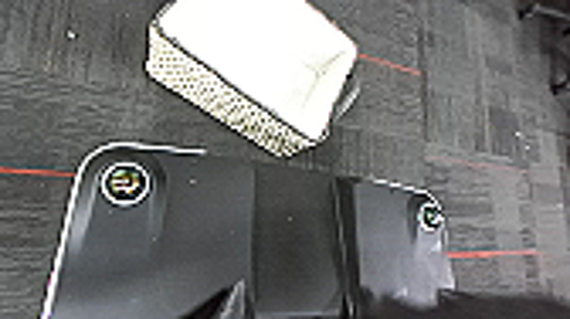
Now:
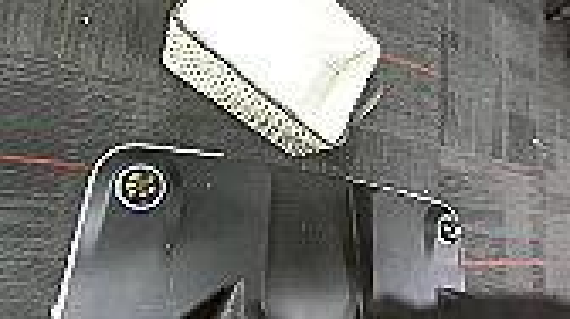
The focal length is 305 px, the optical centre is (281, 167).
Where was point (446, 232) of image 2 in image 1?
[429, 219]
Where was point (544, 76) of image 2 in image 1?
[521, 70]
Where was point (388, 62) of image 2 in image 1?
[367, 63]
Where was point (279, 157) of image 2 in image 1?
[265, 157]
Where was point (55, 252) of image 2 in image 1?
[47, 261]
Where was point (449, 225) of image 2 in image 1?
[432, 212]
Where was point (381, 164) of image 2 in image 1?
[367, 161]
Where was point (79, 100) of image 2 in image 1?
[67, 111]
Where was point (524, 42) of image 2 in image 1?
[499, 39]
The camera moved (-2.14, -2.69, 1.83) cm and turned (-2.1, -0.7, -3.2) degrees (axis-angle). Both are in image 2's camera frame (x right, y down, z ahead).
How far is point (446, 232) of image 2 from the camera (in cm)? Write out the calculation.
In image 1: (429, 219)
Lens distortion: small
Without the rotation = (429, 219) rotated by (2.1, 0.7, 3.2) degrees = (430, 216)
Disparity in x = 430 - 446 = -16 px
Pixels from centre = 430 - 281 = 149 px
Depth = (focal length · move right - pixels from centre · move ahead) / disparity = (305 · (-2.14) - 149 · 1.83) / (-16) = (-652.7 - 272.67) / (-16) = -925.37 / (-16) = 57.8 cm
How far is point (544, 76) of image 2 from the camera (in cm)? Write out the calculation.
In image 1: (521, 70)
Lens distortion: small
Without the rotation = (521, 70) rotated by (2.1, 0.7, 3.2) degrees = (535, 71)
Disparity in x = 535 - 544 = -9 px, too small to triangulate
Depth by eye ≈ 134.6 cm
